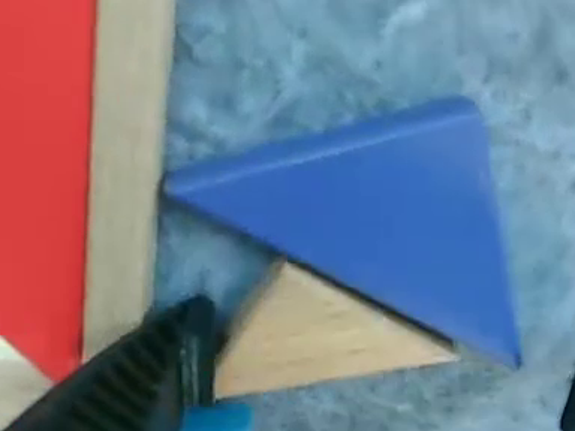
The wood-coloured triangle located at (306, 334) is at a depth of 4.4 inches.
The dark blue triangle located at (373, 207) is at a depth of 4.0 inches.
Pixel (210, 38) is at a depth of 3.9 inches.
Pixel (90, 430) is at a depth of 3.5 inches.
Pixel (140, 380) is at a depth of 3.8 inches.
